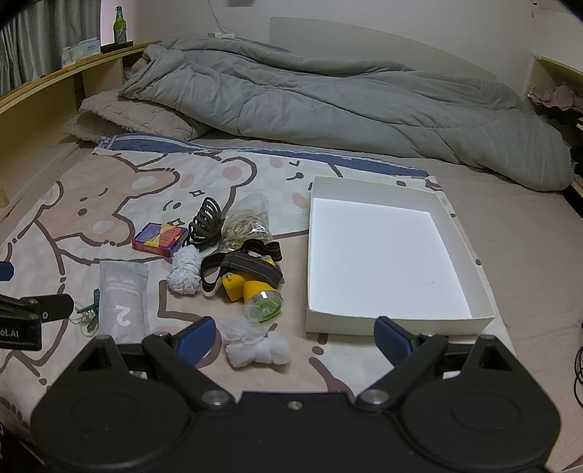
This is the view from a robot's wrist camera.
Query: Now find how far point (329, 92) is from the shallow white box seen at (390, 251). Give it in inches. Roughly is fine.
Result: 23 inches
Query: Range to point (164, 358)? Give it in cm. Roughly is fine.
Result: 7 centimetres
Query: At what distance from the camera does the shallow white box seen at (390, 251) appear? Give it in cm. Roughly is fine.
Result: 45 centimetres
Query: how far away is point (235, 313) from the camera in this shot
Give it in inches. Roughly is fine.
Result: 14 inches
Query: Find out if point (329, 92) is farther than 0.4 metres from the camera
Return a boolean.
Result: true
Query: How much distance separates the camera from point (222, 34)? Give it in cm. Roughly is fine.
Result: 82 centimetres
